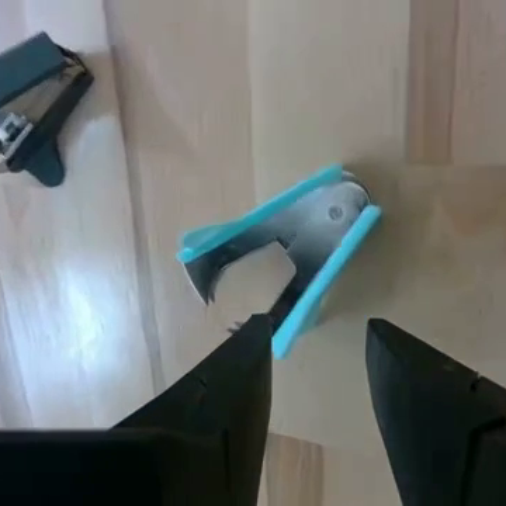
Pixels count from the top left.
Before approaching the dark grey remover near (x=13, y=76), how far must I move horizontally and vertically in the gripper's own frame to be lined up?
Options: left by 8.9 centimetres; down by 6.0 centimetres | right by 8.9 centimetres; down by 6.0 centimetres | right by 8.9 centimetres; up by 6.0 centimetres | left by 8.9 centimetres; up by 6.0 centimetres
left by 8.9 centimetres; up by 6.0 centimetres
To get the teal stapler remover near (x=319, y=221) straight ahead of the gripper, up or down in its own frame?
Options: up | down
up
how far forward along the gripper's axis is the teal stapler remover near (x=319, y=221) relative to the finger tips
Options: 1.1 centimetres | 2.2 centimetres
2.2 centimetres
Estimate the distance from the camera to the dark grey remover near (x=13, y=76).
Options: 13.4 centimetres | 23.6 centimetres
13.4 centimetres
